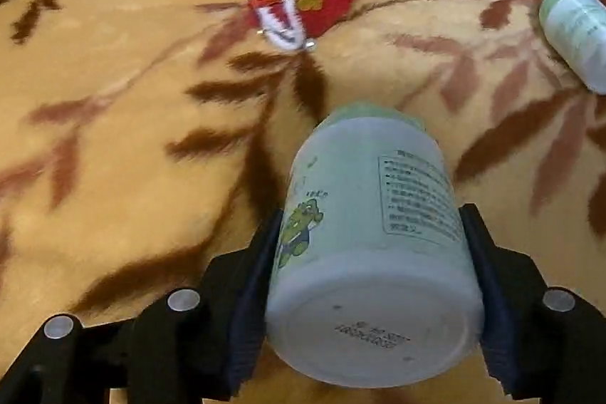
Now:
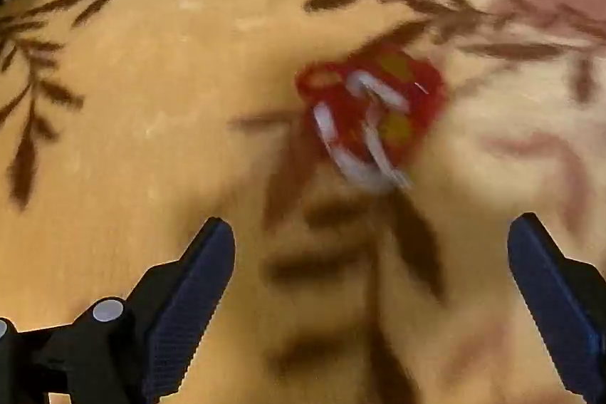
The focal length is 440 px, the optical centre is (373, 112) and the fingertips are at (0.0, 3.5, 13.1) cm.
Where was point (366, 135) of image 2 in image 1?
[285, 0]
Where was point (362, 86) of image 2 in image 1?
out of view
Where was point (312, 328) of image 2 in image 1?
[210, 128]
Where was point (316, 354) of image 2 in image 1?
[207, 144]
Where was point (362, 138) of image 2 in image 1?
[281, 3]
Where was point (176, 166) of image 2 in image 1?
[144, 28]
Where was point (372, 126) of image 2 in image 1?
out of view
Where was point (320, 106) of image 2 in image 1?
out of view
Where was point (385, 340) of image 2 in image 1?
[265, 142]
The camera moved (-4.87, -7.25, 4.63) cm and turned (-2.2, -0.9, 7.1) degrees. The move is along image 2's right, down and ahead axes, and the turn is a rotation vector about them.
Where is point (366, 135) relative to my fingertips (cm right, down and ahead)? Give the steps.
Match in image 1: (285, 0)
Lens distortion: small
Without the rotation = (285, 0) rotated by (2.2, 0.9, -7.1) degrees = (277, -6)
Disparity in y = -6 − 135 = -141 px
Pixels from centre = -6 − 112 = -118 px
Depth = (focal length × move down − pixels from centre × move ahead) ÷ disparity = (440 × (-7.25) − (-118) × 4.63) ÷ (-141) = (-3190 − (-546.34)) ÷ (-141) = -2643.66 ÷ (-141) = 18.7 cm
Right of the camera = (x − centre x) × depth ÷ focal length = (366 − 373) × 18.7 ÷ 440 = -0.3 cm
Down from the camera = (y − centre y) × depth ÷ focal length = (135 − 112) × 18.7 ÷ 440 = 1.0 cm
Offset = (right, down, depth) − fingertips = (-0.3, 1.0, 18.7) − (0.0, 3.5, 13.1) = (-0.3, -2.5, 5.6) cm
Would the fingertips close on that exact spot? no
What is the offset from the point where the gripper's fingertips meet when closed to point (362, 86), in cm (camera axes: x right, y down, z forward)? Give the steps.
Match in image 1: out of view, so can't triangulate
Estimated depth ≈ 18.4 cm
Right of the camera = (x − centre x) × depth ÷ focal length = (362 − 373) × 18.4 ÷ 440 = -0.5 cm
Down from the camera = (y − centre y) × depth ÷ focal length = (86 − 112) × 18.4 ÷ 440 = -1.1 cm
Offset = (right, down, depth) − fingertips = (-0.5, -1.1, 18.4) − (0.0, 3.5, 13.1) = (-0.5, -4.6, 5.3) cm
Would the fingertips close on that exact spot? no
